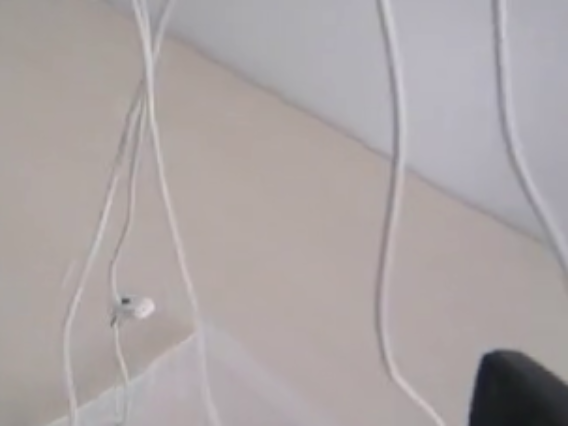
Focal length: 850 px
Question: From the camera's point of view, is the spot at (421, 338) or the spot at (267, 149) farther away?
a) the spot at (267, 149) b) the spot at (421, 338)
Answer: a)

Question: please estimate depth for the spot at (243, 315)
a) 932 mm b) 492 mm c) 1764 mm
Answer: b)

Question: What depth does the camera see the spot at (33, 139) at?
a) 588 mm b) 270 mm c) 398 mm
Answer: a)

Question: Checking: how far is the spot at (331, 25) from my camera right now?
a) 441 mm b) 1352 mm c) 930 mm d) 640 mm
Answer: d)

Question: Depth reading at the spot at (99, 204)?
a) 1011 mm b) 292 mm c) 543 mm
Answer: c)

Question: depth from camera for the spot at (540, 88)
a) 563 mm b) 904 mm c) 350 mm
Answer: a)

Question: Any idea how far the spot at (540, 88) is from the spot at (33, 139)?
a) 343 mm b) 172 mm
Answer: a)

